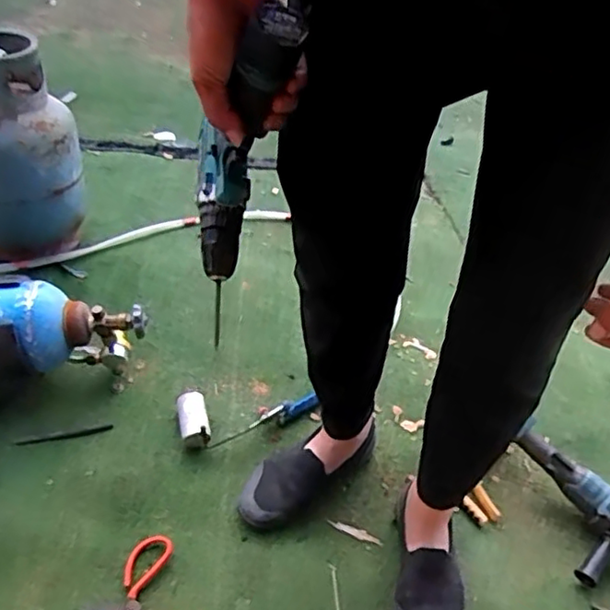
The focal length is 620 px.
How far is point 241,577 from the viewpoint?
3.110 ft

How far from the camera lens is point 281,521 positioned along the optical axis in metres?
1.020

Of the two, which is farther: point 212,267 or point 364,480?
point 364,480

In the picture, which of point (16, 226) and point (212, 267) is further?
point (16, 226)

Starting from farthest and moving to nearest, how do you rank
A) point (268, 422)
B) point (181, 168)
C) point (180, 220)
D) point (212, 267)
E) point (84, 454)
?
point (181, 168)
point (180, 220)
point (268, 422)
point (84, 454)
point (212, 267)

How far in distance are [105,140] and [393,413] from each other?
1.071 metres

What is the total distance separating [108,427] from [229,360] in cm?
27.5

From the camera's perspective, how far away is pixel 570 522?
3.559ft

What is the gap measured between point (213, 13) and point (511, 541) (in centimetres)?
92.8

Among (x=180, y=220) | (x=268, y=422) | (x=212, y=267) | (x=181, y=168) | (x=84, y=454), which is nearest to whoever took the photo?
(x=212, y=267)

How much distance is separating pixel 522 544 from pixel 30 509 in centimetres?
81.7

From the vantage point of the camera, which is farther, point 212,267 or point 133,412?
point 133,412

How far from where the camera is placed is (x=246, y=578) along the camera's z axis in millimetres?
947

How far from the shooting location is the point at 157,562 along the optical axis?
930 mm

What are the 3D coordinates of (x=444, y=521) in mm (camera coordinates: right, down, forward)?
(216, 337, 964)

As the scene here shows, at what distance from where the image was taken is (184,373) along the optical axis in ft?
3.926

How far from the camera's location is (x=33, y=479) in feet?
3.231

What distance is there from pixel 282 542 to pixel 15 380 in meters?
0.559

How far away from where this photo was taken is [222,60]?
1.735ft

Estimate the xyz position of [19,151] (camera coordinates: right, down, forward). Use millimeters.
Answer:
(-526, -282, 1137)

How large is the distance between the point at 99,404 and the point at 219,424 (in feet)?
0.736

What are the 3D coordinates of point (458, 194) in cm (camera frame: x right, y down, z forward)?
(37.4, -26.7, 159.1)

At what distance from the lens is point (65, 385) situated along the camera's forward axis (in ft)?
3.712
